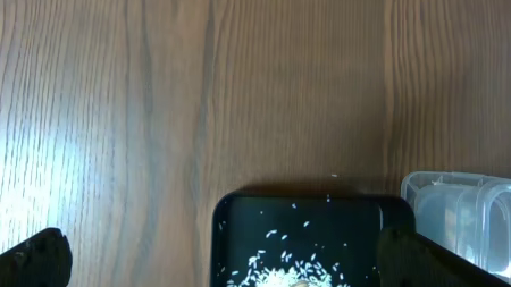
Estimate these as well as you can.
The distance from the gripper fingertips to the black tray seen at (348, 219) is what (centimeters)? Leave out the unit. 31.2
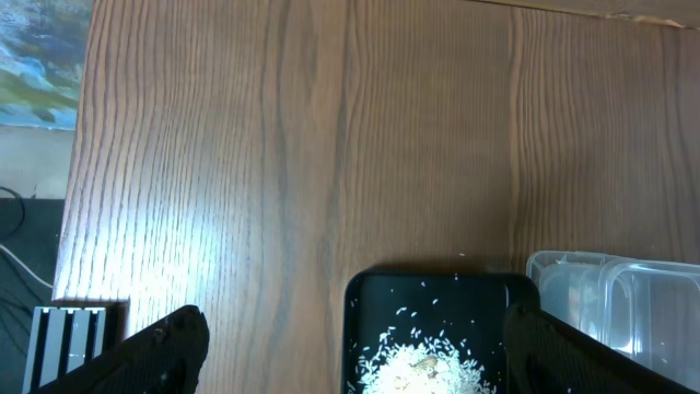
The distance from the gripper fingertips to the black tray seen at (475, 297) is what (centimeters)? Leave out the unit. 31.2
